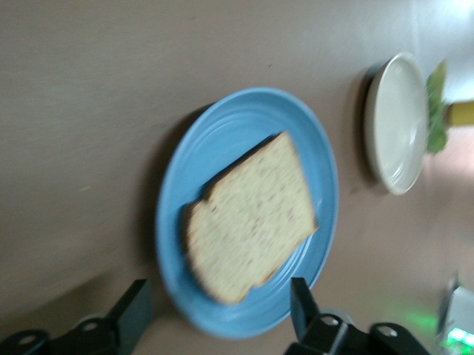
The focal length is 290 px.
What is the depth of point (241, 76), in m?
0.245
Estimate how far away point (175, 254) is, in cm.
20.2
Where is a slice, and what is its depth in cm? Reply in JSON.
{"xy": [254, 216], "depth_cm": 23.5}
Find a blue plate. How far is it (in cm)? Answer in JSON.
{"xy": [250, 115], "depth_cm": 24.3}
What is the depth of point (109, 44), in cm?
17.5
